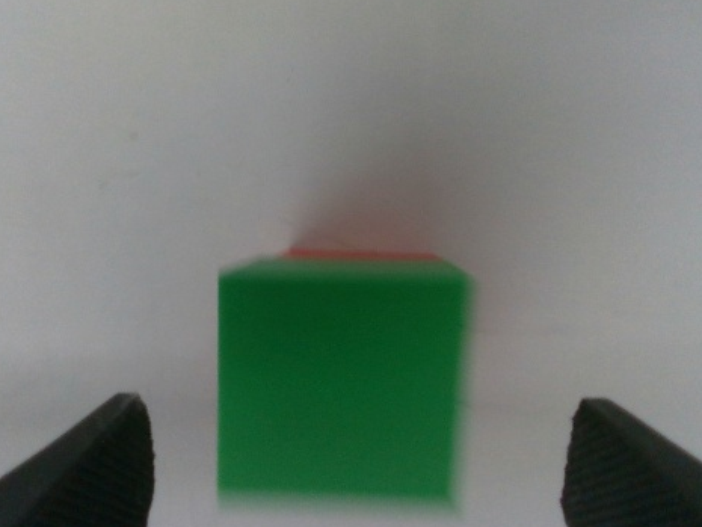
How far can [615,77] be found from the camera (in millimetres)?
220

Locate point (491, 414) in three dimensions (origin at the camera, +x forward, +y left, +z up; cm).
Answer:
(23.0, -4.6, -5.0)

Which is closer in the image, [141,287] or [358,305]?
[358,305]

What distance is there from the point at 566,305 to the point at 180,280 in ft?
0.419

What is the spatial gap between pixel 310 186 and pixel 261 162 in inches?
0.70

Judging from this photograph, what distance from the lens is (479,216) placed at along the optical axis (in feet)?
0.737

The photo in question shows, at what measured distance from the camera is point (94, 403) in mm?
231

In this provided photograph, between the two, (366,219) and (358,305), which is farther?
(366,219)

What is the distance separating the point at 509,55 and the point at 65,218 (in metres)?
0.155

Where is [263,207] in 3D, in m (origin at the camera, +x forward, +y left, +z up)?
(0.226, 0.029, 0.019)

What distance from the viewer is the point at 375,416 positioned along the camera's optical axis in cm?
13.0

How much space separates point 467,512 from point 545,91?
0.462 ft

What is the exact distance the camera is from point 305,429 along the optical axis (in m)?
0.131

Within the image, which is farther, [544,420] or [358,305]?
[544,420]

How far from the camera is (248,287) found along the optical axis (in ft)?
0.434

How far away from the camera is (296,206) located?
226 mm

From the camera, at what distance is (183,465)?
23.3 centimetres
